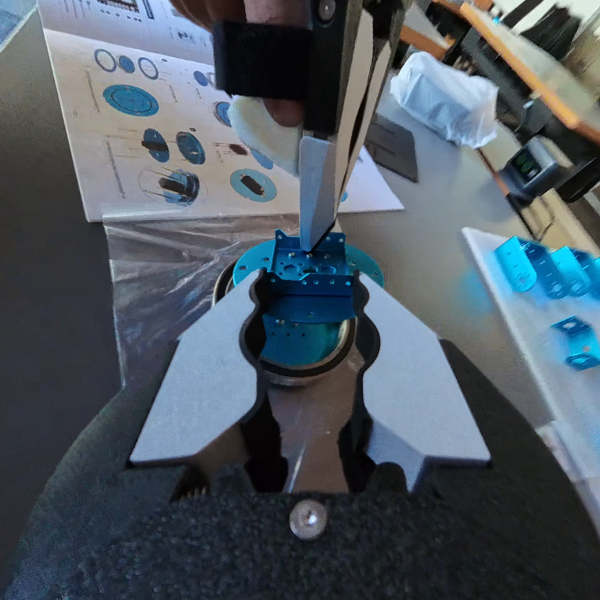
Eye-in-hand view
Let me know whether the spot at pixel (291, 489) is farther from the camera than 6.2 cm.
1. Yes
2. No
1
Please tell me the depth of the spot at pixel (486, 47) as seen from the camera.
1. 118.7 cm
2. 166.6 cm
2
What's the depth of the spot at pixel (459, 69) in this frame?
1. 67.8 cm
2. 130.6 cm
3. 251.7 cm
3
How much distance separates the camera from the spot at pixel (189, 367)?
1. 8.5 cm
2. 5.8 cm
1
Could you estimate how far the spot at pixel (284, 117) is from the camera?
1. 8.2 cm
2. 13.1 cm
2
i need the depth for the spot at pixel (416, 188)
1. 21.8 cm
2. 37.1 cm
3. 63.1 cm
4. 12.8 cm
2
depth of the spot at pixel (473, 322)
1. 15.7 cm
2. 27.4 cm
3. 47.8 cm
2
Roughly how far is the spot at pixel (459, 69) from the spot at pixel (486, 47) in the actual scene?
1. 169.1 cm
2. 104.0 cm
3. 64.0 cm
2
